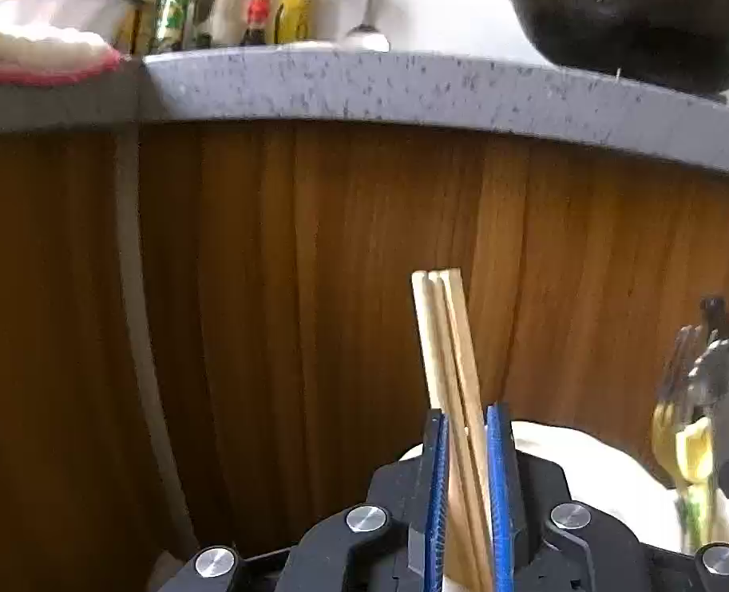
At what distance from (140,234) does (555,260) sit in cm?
29.9

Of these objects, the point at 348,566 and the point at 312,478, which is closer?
the point at 348,566

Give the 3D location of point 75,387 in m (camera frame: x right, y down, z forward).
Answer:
(-0.200, 0.059, 0.289)

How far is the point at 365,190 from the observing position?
310 mm

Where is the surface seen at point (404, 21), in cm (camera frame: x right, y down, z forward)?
(4.9, -47.8, 76.5)

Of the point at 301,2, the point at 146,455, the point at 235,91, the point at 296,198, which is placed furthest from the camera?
the point at 301,2

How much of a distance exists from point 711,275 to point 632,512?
0.257m

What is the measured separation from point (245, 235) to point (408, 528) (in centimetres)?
28.2

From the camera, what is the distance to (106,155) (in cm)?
30.6

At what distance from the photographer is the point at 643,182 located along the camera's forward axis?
279mm

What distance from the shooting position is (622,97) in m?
0.241

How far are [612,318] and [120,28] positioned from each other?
0.558 m

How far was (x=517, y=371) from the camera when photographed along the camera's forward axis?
0.336m

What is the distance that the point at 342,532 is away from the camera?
75mm

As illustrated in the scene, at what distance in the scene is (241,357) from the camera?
363mm

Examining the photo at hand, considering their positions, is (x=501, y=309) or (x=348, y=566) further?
(x=501, y=309)

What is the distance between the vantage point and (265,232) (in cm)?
32.9

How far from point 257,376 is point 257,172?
15.0cm

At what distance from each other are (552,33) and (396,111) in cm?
34.9

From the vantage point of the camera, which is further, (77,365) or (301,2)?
(301,2)

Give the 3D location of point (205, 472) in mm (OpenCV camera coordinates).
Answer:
(-149, 155, 408)

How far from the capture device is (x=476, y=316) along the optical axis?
1.071ft

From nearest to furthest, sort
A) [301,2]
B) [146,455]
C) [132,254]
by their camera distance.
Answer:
1. [132,254]
2. [146,455]
3. [301,2]
